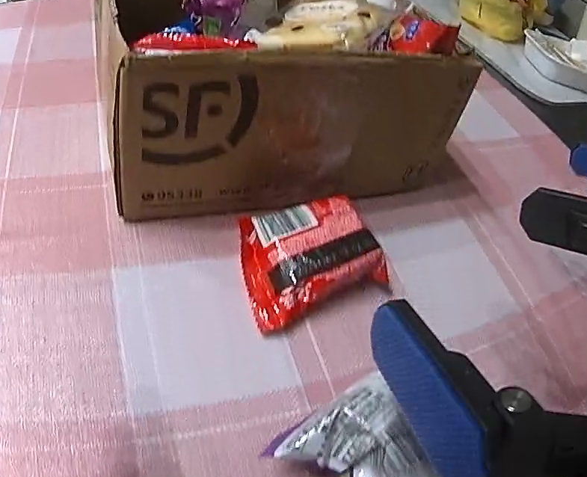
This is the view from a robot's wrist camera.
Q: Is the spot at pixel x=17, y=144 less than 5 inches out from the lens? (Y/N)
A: N.
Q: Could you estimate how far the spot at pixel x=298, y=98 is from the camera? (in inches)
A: Maybe 8.1 inches.
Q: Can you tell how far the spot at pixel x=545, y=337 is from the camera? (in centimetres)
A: It's 26.1 centimetres away.
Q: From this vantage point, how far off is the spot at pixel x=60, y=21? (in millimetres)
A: I'd estimate 383 millimetres.
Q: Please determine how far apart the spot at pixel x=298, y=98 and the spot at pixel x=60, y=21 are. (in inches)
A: About 13.0 inches apart.
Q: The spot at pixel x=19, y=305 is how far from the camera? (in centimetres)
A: It's about 19.5 centimetres away.
